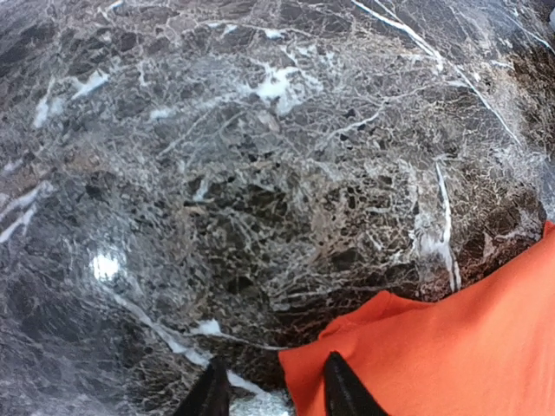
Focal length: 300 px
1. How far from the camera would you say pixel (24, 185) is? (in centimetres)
10.3 centimeters
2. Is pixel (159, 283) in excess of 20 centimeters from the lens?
nope
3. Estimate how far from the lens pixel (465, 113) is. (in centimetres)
15.8 centimeters
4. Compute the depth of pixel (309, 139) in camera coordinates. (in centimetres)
13.2 centimeters
